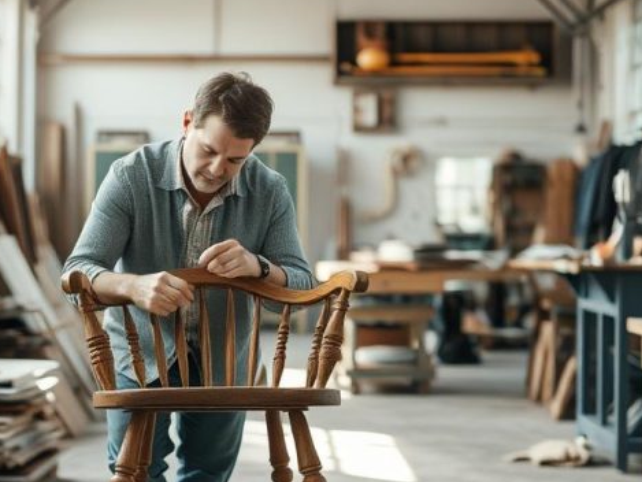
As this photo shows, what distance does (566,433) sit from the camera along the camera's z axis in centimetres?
736

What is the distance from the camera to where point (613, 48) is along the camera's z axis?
13.8 meters

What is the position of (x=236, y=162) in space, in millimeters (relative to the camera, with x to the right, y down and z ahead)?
(-216, -200, 3055)

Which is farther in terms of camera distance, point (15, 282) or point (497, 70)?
point (497, 70)

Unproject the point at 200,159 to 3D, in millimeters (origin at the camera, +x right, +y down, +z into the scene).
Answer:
(-310, -209, 3087)

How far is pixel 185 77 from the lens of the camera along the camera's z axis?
14581mm

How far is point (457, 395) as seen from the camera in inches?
360

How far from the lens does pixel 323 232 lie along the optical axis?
14.7 meters

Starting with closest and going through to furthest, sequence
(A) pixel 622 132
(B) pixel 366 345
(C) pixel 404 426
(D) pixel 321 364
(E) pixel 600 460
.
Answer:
(D) pixel 321 364
(E) pixel 600 460
(C) pixel 404 426
(B) pixel 366 345
(A) pixel 622 132

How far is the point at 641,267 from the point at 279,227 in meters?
3.11

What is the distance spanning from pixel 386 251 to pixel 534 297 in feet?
10.3

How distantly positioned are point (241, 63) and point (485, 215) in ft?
11.4

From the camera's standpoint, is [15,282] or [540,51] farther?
[540,51]

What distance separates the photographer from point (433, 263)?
910 cm

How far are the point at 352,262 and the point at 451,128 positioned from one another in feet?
15.8

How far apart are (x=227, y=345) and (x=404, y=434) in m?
4.17

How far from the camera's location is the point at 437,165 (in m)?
14.8

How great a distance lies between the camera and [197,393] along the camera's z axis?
8.89 feet

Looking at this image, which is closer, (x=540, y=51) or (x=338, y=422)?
(x=338, y=422)

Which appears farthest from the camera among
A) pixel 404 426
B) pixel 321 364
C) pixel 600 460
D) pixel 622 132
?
pixel 622 132

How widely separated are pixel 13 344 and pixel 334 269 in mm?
2882

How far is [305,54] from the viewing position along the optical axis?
578 inches

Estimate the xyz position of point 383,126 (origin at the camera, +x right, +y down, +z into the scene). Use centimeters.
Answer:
(76, -139, 1471)
